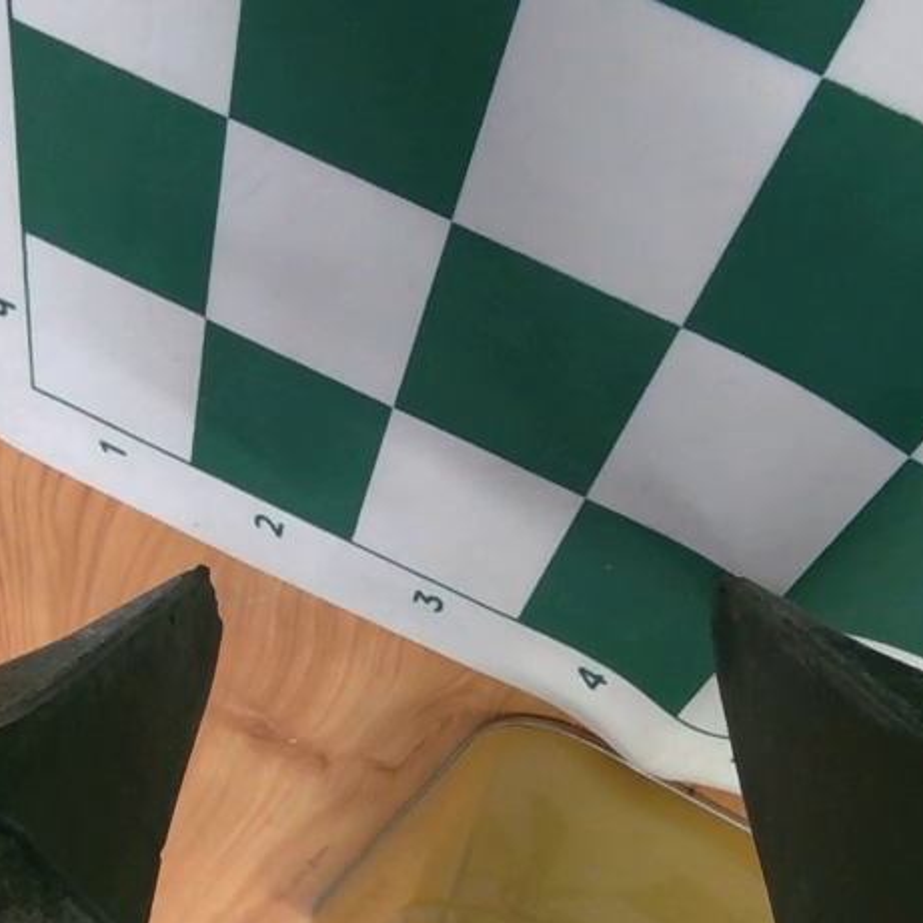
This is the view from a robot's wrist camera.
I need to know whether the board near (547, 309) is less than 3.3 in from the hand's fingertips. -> yep
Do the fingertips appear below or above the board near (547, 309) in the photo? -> below
